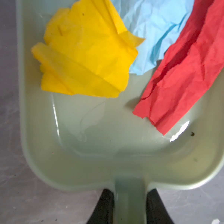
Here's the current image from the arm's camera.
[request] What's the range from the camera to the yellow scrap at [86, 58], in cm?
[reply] around 7.4 cm
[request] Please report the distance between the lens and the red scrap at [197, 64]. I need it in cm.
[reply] around 7.5 cm
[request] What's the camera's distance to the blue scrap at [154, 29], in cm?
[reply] around 7.4 cm
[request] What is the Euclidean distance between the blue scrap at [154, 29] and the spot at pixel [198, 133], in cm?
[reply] around 7.6 cm
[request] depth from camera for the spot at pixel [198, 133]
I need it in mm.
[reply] around 88 mm
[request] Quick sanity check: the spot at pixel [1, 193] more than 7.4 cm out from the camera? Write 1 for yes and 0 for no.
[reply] 1
